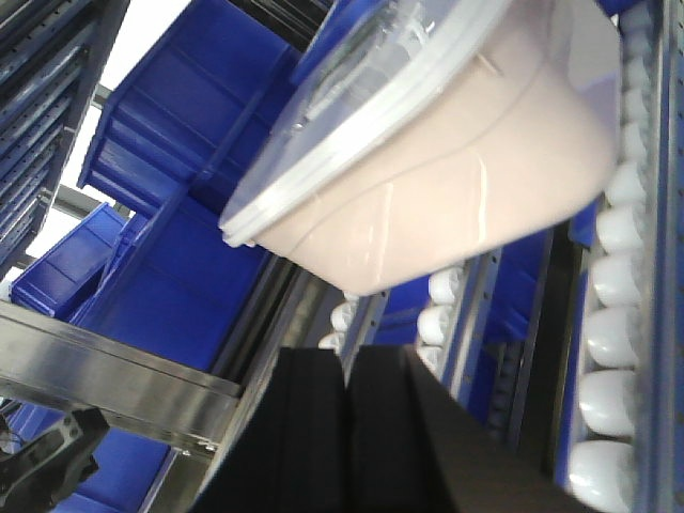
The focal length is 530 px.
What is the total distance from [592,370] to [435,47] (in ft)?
0.59

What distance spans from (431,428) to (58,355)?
49.0 cm

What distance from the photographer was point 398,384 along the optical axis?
0.10m

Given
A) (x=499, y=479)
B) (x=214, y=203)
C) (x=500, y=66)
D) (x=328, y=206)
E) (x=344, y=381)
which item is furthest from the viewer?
(x=214, y=203)

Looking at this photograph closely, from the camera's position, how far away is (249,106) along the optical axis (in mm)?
813

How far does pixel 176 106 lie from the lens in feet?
2.50

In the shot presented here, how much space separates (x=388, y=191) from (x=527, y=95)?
9.3 centimetres

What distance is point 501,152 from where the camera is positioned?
27.5cm

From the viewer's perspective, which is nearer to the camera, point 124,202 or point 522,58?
point 522,58

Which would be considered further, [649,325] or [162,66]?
[162,66]

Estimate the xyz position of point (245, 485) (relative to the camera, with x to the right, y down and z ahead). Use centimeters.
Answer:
(-1.3, 3.3, 7.1)

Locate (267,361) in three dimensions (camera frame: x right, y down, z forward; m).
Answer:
(-0.079, 0.133, 0.565)

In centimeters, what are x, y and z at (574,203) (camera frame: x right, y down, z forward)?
(12.9, -1.9, 29.9)

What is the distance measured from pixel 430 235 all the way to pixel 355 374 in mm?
245

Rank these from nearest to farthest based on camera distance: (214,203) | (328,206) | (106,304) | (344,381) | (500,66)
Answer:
(344,381) → (500,66) → (328,206) → (106,304) → (214,203)

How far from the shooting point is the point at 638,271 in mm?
277

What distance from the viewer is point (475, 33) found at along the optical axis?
0.23 m

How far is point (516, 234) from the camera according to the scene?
32.6cm

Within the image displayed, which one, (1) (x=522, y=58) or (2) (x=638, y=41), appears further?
(2) (x=638, y=41)

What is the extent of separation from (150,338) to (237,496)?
0.66 m

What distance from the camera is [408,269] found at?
38.4 cm

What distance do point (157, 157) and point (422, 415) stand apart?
30.19 inches

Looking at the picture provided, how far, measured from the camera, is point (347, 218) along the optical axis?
35.4cm
